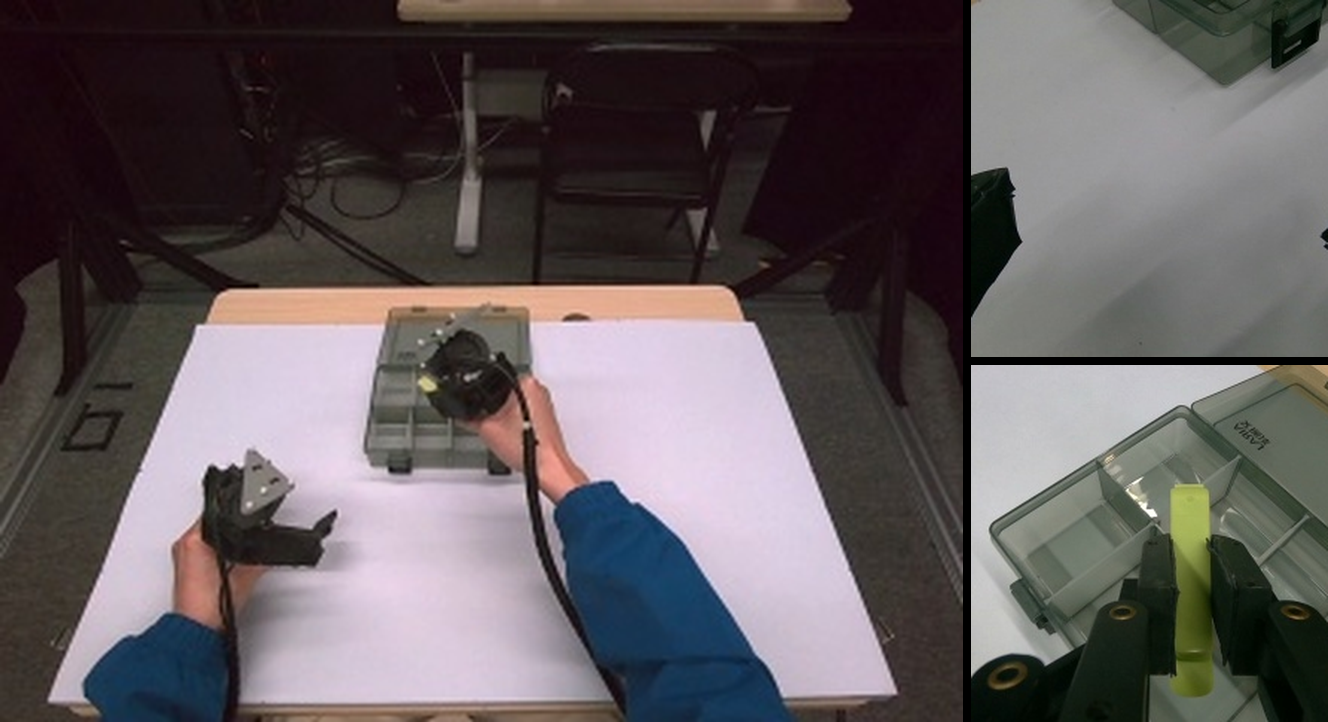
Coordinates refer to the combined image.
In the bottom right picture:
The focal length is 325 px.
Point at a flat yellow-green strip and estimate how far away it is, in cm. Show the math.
Pixel: (1191, 525)
Edge pixels: (1191, 484), (1191, 696)
Apparent size = 696 - 484 = 212 px
True size ≈ 6.8 cm
Distance from the camera = focal length · true size / apparent size = 325 · 6.8 / 212 = 10.4 cm
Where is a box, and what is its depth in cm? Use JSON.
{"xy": [1073, 544], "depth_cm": 19.7}
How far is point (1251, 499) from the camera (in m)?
0.200
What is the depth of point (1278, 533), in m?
0.207
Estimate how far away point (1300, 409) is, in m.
0.251
